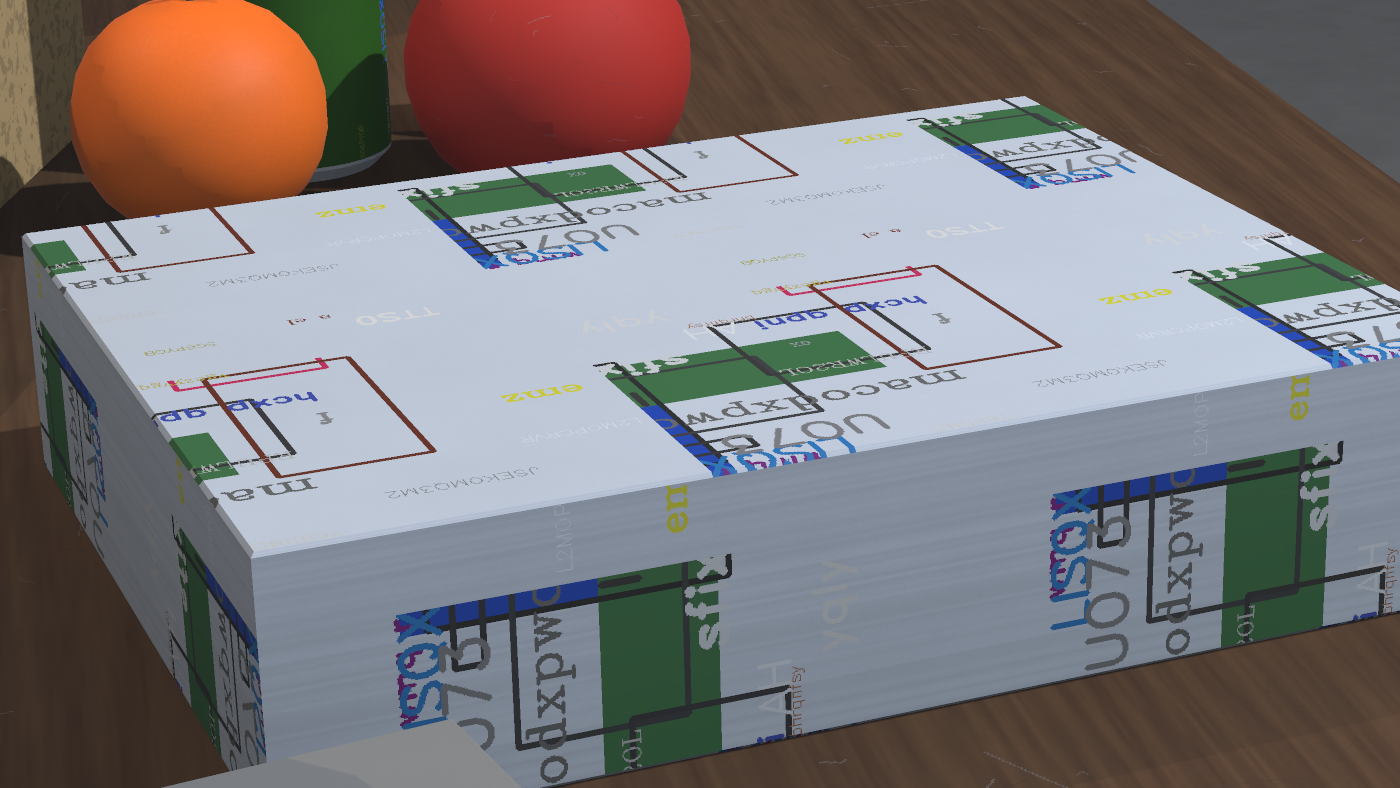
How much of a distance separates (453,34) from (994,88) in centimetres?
19.9

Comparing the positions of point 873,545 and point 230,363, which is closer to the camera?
point 873,545

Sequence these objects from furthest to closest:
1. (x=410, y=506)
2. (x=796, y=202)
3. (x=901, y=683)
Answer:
(x=796, y=202) > (x=901, y=683) > (x=410, y=506)

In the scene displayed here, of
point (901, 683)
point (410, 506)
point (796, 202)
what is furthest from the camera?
point (796, 202)

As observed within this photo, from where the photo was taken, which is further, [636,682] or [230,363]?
[230,363]

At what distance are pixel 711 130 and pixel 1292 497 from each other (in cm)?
36.8

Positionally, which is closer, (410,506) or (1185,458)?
(410,506)

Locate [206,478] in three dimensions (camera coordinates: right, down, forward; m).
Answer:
(-0.085, 0.014, 0.567)

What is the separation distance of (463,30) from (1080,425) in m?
0.314

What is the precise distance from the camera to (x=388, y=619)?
1.803 feet

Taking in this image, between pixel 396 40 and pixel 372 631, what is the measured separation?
532 millimetres

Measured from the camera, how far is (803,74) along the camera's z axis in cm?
100.7

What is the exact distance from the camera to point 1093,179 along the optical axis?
2.353 ft

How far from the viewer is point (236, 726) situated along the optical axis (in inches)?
22.37

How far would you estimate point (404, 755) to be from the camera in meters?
0.516

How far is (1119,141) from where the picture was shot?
3.057ft

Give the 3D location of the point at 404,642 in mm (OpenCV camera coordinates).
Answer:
(-49, 41, 552)

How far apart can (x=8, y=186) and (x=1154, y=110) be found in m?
0.327

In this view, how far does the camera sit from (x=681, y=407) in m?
0.594

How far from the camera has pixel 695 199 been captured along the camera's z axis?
711 mm

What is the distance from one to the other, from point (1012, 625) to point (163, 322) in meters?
0.176

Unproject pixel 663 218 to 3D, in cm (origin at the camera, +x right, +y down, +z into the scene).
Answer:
(-0.8, -3.7, 69.9)

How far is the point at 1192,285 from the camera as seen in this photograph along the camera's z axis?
0.650m
